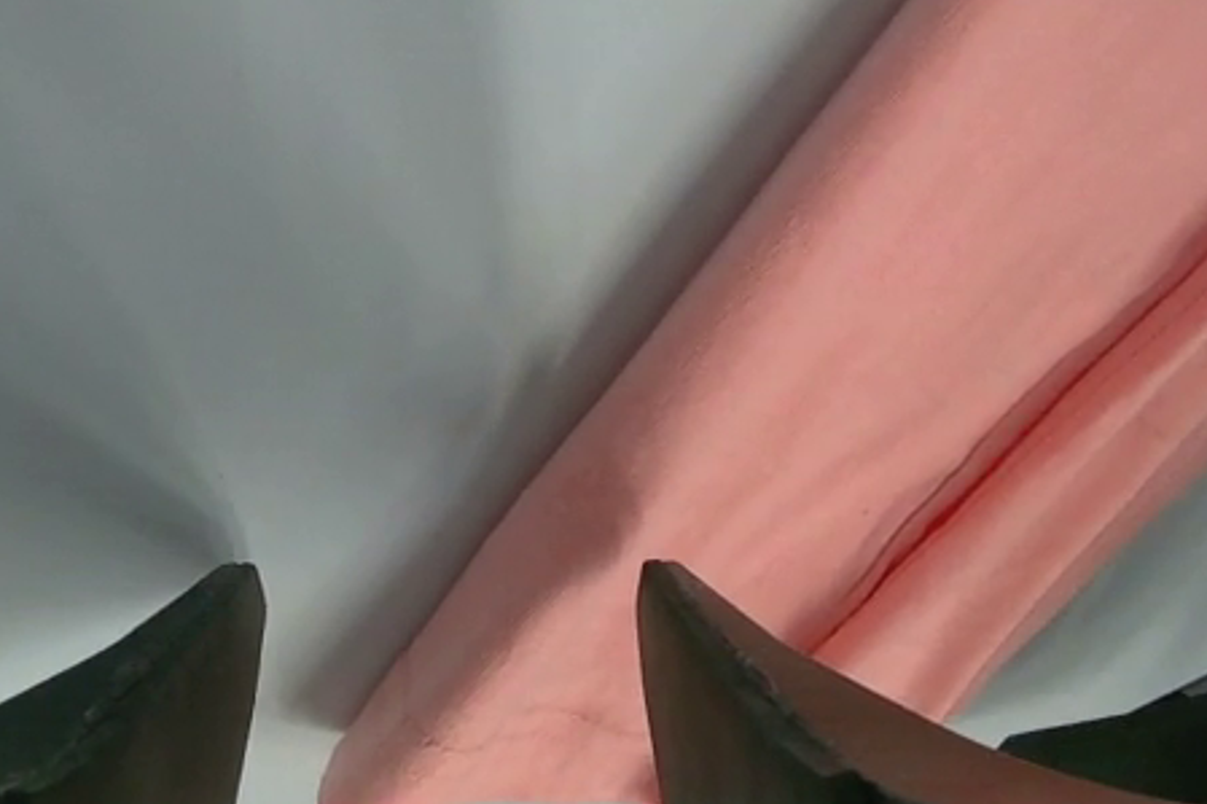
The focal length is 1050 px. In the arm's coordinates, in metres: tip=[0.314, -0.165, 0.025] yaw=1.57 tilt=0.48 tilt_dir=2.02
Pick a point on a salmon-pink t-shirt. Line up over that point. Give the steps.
Salmon-pink t-shirt: pixel (934, 350)
Spot straight below the gripper: (397, 516)
Offset right in the image: about 0.102 m
Offset up in the image: about 0.006 m
Image right, in the arm's axes = (cos(yaw), sin(yaw)) = (cos(1.57), sin(1.57)) = (0.001, 1.000)
Image up, in the arm's axes = (-sin(yaw), cos(yaw)) = (-1.000, 0.001)
Move = offset right * image right + offset up * image up = 0.102 * (0.001, 1.000) + 0.006 * (-1.000, 0.001) = (-0.006, 0.102) m
Goal = tip + move = (0.314, -0.165) + (-0.006, 0.102) = (0.308, -0.063) m
Length of the move = sqrt((-0.006)^2 + 0.102^2) = 0.102 m
Lined up before moving (within 0.02 m)? 0.102 >= 0.02, so no
